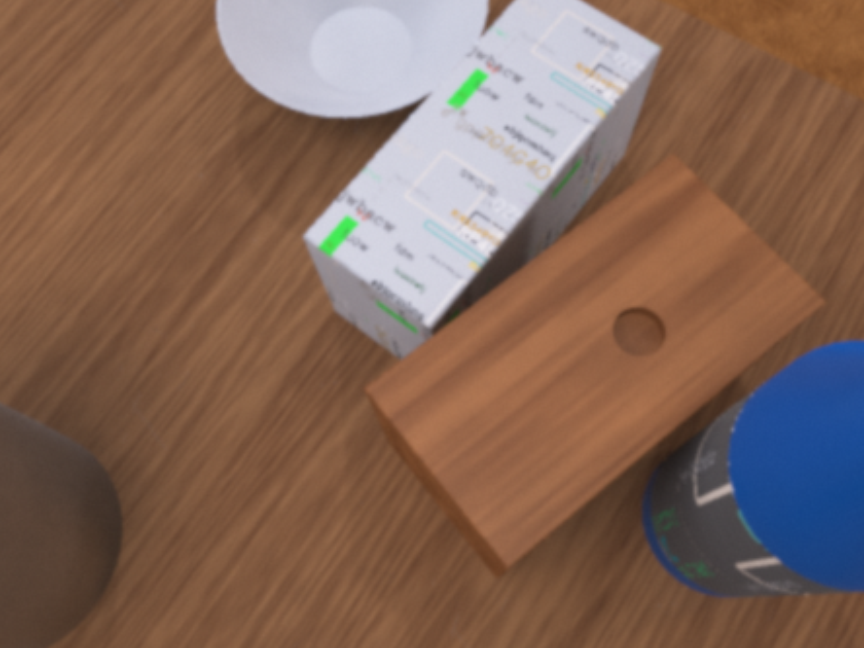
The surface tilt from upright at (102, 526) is 2°.
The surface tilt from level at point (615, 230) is 0°.
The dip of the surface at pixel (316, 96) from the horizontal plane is 42°.
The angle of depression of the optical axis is 69°.
